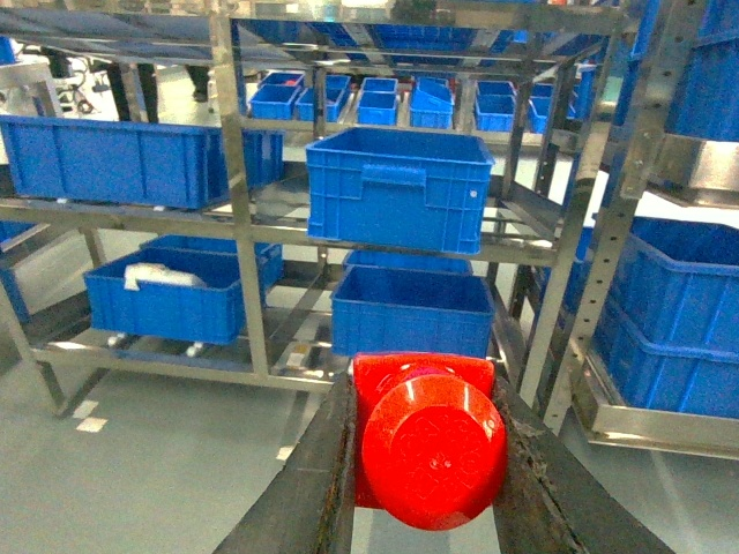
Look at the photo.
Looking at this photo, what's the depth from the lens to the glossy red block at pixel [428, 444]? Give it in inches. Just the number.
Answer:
3.0
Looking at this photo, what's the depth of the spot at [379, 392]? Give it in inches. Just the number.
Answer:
3.5
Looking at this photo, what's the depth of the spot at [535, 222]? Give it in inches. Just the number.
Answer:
46.9
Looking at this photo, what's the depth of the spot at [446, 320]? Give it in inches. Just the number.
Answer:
46.0
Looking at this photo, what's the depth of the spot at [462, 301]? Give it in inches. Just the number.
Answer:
57.7
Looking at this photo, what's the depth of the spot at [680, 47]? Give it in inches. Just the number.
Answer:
29.3
